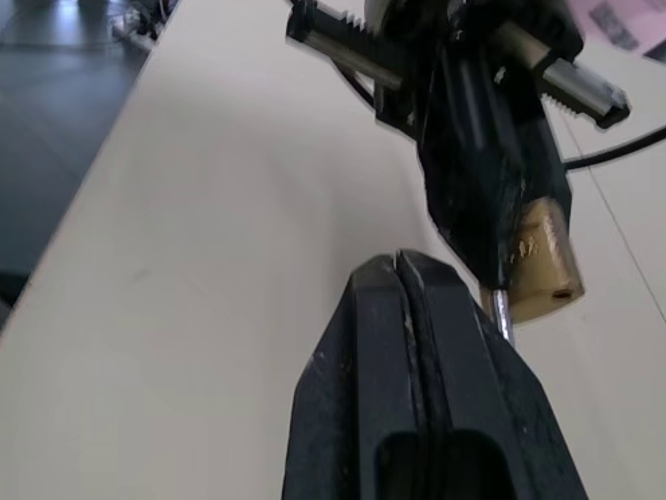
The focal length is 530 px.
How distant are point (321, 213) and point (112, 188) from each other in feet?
0.382

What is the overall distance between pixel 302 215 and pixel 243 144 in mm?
65

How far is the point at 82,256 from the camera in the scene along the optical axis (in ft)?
0.826

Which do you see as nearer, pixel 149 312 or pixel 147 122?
pixel 149 312

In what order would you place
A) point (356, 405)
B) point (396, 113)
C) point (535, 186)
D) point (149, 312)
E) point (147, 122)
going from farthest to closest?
point (147, 122) > point (149, 312) > point (396, 113) > point (535, 186) > point (356, 405)

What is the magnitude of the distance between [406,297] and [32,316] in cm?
20.6

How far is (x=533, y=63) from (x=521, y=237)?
6.4 centimetres

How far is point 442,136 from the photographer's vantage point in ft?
0.454

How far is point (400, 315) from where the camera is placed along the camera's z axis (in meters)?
0.072

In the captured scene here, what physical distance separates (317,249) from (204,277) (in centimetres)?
6.5

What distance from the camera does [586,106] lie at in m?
0.177

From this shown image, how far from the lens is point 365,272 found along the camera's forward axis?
0.274 feet

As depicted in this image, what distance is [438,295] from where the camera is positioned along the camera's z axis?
74 millimetres

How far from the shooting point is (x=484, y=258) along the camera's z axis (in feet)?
0.395

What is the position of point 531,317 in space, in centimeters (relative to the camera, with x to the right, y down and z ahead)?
(4.4, 1.5, 11.6)

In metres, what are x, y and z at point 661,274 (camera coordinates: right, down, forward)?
(0.249, 0.019, 0.394)

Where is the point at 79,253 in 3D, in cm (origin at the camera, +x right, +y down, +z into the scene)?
(-12.0, 0.1, 25.2)

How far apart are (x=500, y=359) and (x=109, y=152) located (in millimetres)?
280

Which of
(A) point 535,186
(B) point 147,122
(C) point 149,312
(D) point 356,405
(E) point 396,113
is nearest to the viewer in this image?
(D) point 356,405

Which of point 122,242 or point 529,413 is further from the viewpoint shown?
point 122,242

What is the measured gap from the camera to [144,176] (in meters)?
0.293

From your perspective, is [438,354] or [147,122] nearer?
[438,354]

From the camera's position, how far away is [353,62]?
15.6cm
